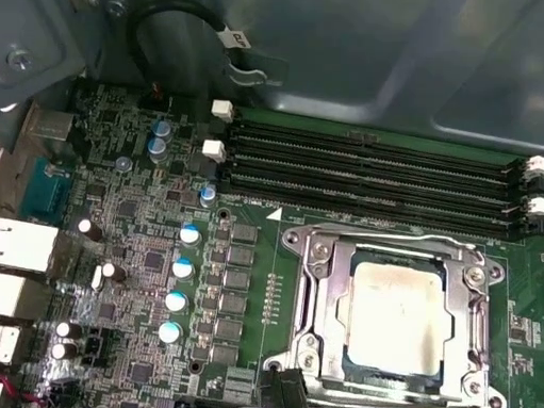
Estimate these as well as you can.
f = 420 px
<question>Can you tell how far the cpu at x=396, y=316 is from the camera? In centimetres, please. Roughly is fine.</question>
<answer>18 cm.</answer>
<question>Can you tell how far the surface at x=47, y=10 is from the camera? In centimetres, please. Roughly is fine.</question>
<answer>13 cm.</answer>
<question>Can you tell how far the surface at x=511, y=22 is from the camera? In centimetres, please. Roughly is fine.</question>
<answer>15 cm.</answer>
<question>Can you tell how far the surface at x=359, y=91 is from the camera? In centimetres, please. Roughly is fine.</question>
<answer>20 cm.</answer>
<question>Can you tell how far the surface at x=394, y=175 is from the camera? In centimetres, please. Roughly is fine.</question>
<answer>20 cm.</answer>
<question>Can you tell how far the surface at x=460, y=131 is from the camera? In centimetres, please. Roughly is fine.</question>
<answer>21 cm.</answer>
